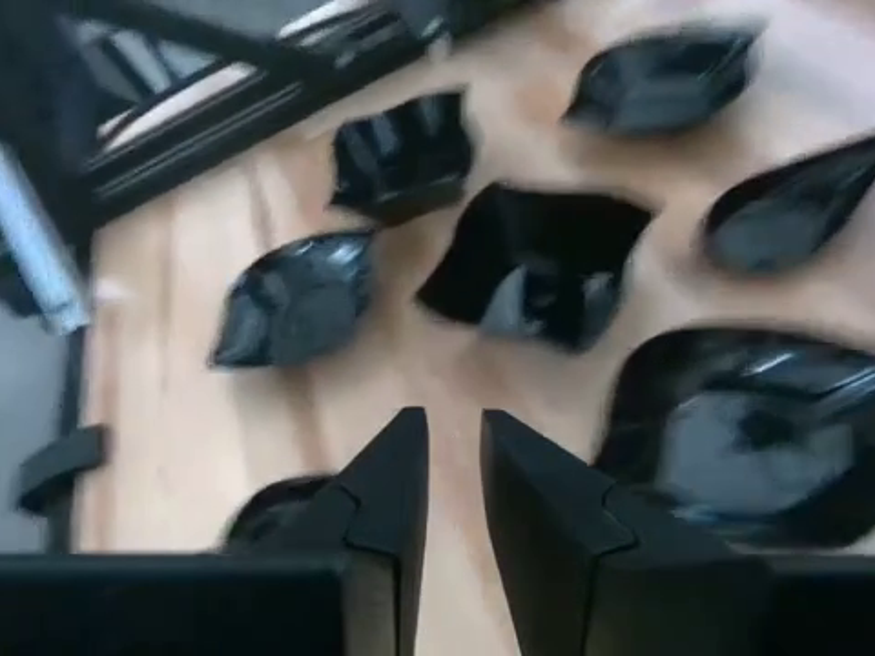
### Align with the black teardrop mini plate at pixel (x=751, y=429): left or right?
Right, I think.

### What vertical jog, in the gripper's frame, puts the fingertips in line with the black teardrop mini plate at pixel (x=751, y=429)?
Shift 4 cm down.

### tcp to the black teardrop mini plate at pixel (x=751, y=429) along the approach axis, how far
About 8 cm.

